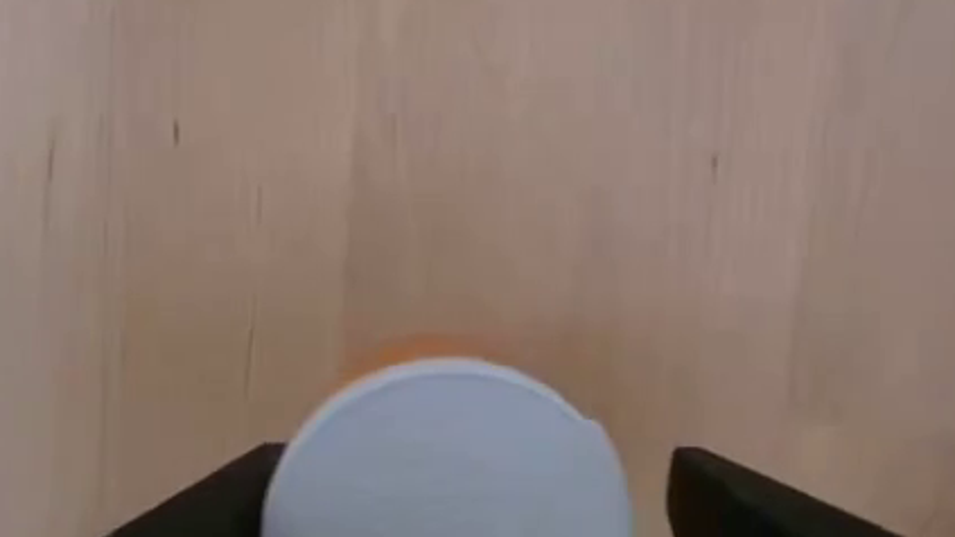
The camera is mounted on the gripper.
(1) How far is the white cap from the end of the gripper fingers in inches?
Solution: 0.9
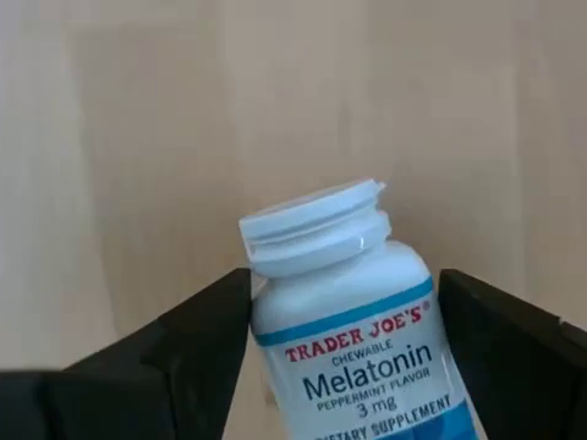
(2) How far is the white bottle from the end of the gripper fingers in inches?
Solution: 0.9
